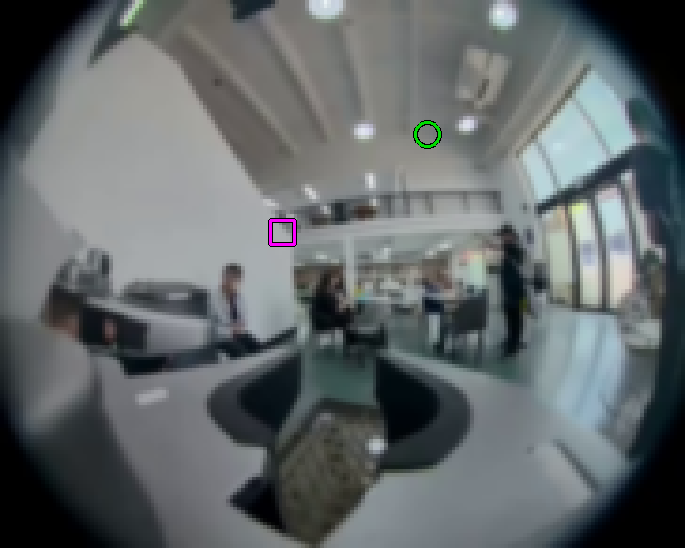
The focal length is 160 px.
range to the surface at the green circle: 3.74 m
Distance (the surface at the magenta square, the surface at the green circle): 5.27 m
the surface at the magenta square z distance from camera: 2.86 m
